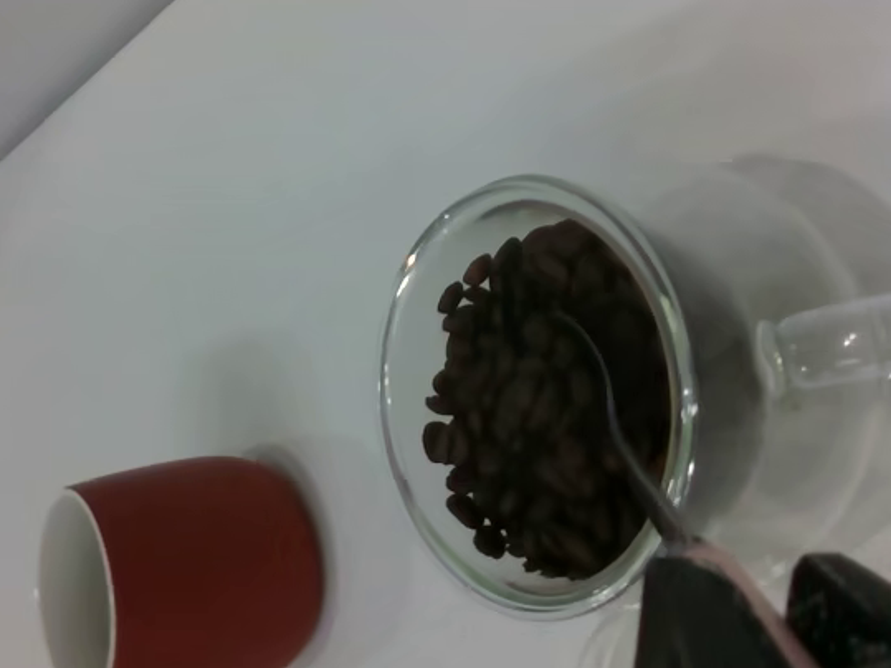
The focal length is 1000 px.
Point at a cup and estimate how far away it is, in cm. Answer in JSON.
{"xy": [181, 569], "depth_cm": 35.5}
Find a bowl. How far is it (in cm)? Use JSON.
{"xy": [503, 210], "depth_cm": 21.5}
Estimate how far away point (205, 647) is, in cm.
35.9
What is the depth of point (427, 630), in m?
0.349
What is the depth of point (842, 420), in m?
0.230
